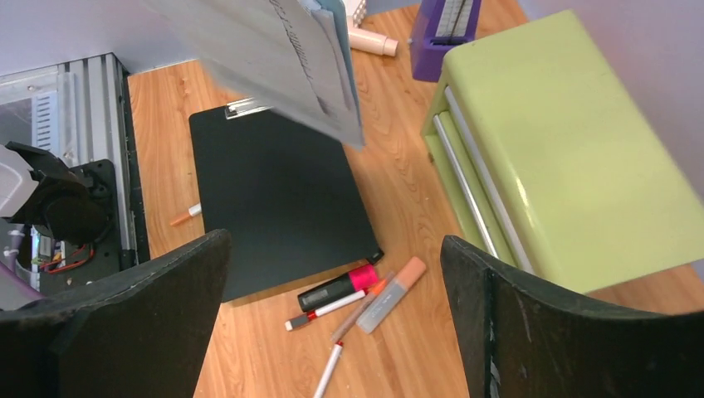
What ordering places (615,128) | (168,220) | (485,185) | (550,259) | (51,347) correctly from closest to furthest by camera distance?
(51,347), (550,259), (615,128), (485,185), (168,220)

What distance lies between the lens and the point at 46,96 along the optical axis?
0.579m

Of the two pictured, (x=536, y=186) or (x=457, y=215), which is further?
(x=457, y=215)

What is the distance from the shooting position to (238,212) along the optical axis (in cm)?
49.6

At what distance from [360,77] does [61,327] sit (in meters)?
0.581

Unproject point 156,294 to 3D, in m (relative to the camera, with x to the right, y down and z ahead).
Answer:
(-0.051, 0.026, 0.094)

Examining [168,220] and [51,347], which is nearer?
[51,347]

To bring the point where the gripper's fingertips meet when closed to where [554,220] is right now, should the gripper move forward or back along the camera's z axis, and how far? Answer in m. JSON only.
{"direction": "forward", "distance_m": 0.167}

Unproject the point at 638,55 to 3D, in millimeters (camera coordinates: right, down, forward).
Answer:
(395, -192, 479)

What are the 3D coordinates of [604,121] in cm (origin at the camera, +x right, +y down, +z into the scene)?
(24.5, -7.2, 33.7)

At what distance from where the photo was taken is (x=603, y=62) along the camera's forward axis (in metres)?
0.356

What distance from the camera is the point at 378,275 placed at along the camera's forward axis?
48.1cm

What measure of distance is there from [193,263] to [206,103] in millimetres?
527

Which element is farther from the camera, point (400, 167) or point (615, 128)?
point (400, 167)

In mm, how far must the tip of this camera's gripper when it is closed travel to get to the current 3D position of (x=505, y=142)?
264

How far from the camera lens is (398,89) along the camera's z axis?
0.586 m

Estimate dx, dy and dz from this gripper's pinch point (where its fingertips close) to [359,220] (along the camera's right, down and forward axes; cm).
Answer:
(2.0, 1.3, 33.2)

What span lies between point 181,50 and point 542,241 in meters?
0.661

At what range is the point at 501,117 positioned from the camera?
355mm

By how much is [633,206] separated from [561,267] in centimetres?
8.6

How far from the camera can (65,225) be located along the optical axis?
418mm

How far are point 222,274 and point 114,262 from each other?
0.431 meters

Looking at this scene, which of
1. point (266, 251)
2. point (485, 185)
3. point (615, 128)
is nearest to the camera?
point (615, 128)

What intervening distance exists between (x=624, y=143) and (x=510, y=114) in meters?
0.104

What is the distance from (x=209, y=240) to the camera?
13.1 cm

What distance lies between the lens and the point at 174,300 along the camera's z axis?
10.4 cm

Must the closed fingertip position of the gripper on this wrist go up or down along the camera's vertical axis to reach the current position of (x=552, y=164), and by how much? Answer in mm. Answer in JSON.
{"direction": "up", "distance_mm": 48}
